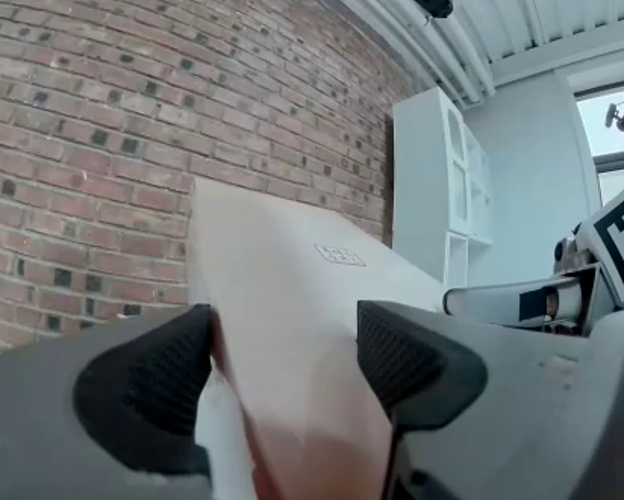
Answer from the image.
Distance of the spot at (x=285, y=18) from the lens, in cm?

62.8 cm

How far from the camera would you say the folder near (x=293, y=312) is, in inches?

4.0 in

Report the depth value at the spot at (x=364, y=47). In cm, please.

95.1 cm

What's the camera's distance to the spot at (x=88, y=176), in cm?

36.1 cm

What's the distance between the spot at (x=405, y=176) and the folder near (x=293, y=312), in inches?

40.4 in

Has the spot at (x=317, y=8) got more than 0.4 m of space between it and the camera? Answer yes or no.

yes

